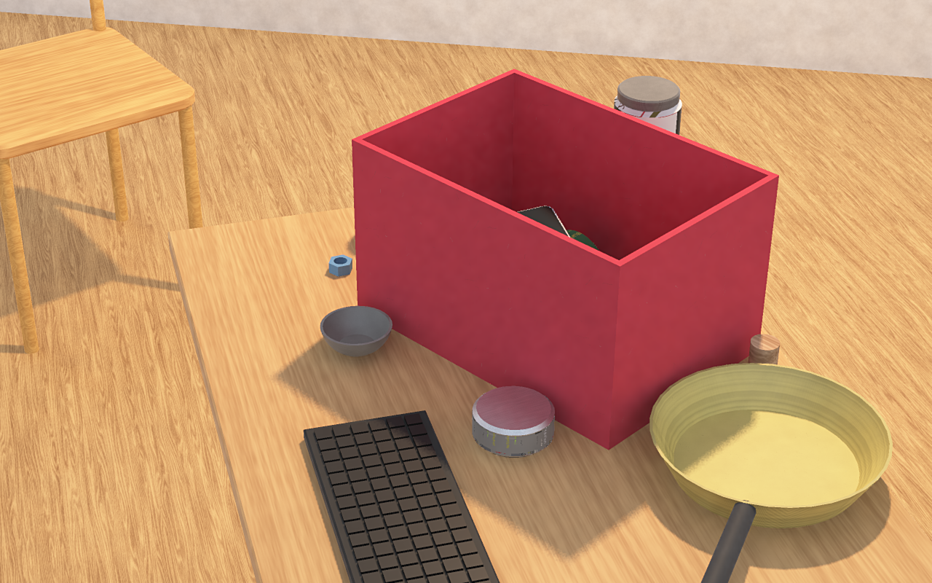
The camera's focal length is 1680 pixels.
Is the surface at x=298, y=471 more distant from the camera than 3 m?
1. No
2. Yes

1

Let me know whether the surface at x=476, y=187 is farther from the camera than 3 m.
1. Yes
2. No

2

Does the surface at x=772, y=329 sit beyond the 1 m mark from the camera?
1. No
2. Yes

2

